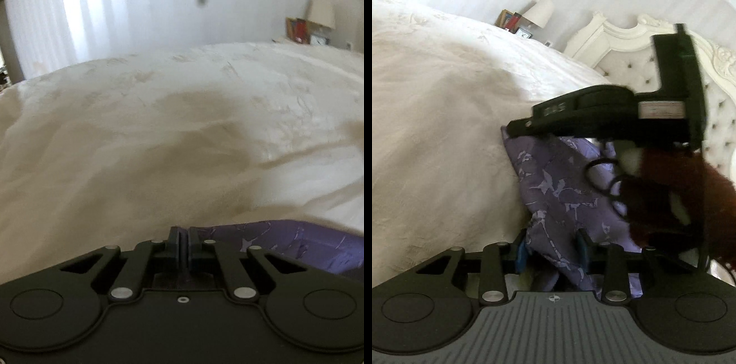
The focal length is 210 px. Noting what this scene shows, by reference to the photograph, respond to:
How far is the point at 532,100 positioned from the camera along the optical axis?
0.343 metres

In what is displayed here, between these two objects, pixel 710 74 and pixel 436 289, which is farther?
pixel 710 74

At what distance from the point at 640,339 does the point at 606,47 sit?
5.037 ft

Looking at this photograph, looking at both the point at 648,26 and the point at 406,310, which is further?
the point at 648,26

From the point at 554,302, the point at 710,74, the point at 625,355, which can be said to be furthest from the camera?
the point at 710,74

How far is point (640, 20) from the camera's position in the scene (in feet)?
3.340

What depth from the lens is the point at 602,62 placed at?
1239 mm

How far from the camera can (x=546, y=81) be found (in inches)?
19.17

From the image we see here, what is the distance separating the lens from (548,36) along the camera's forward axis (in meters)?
1.350

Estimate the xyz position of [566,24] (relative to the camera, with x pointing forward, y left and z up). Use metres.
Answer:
(1.259, -0.096, 1.199)

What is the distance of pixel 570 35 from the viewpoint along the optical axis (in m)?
1.286

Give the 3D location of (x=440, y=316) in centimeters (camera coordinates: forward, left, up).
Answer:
(4.6, 3.4, -4.0)

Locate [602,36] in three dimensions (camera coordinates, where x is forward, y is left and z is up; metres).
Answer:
(1.169, -0.336, 1.012)

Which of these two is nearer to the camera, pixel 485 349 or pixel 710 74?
pixel 485 349

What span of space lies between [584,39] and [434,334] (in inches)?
63.12

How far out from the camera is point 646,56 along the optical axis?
3.589ft

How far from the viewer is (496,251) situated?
0.089m

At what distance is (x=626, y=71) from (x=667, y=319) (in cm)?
145.0

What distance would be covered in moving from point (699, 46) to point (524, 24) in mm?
1228

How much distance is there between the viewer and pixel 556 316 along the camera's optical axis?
0.053 metres

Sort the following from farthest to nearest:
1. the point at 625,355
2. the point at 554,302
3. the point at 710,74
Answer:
the point at 710,74 > the point at 554,302 > the point at 625,355

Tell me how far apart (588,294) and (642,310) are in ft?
0.064
